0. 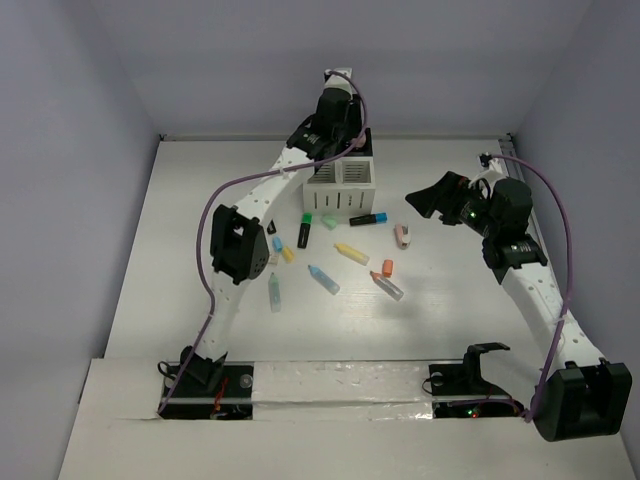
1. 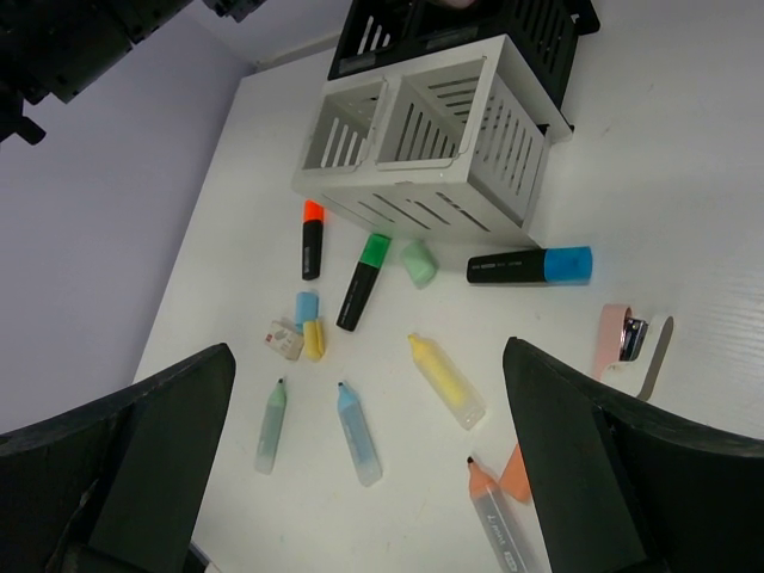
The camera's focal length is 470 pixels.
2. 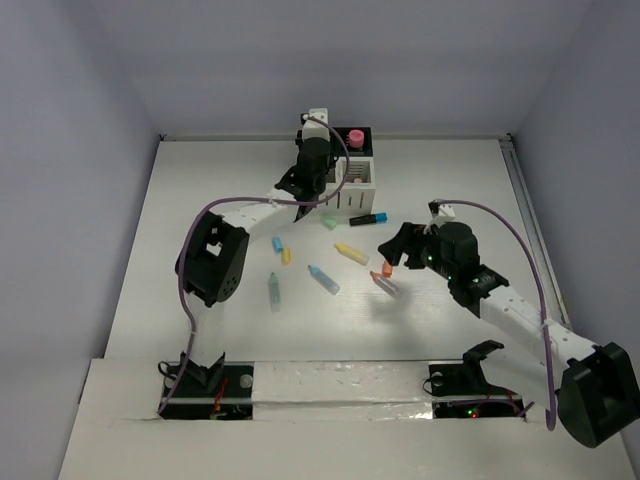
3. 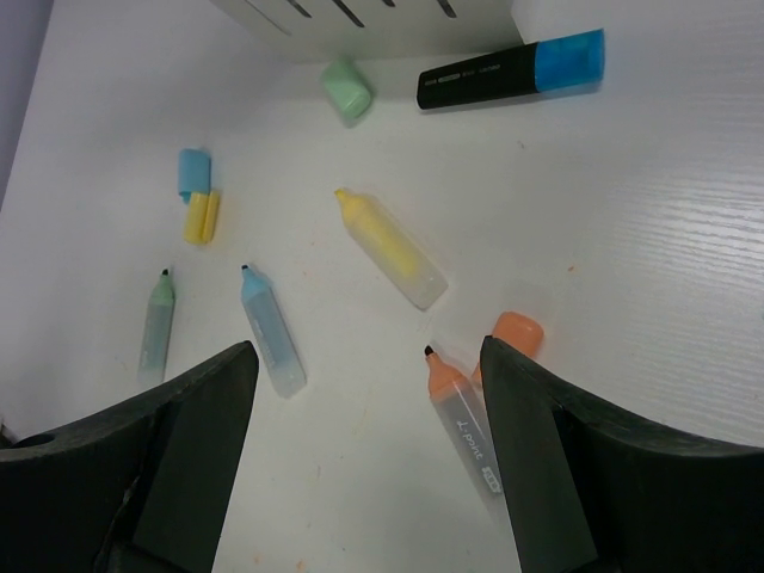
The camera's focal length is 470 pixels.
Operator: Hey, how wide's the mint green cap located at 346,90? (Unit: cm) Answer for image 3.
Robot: 2.7 cm
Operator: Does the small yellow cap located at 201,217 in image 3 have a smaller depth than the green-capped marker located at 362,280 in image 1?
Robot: Yes
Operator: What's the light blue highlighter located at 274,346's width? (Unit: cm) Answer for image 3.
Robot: 2.4 cm
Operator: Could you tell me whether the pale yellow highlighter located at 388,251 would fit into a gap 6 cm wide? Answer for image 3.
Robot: Yes
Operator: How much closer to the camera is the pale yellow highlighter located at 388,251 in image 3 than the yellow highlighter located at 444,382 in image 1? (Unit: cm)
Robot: 11.9 cm
